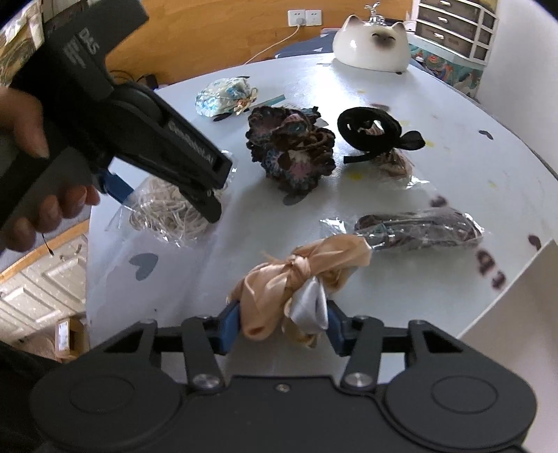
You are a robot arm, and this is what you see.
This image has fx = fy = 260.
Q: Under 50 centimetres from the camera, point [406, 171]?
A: Yep.
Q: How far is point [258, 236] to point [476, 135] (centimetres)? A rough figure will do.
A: 39 centimetres.
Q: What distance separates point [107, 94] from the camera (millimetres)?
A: 88 millimetres.
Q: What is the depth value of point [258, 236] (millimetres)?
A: 217 millimetres.
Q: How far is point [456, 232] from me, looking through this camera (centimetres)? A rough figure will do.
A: 18 centimetres.
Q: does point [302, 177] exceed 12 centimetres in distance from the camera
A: Yep.
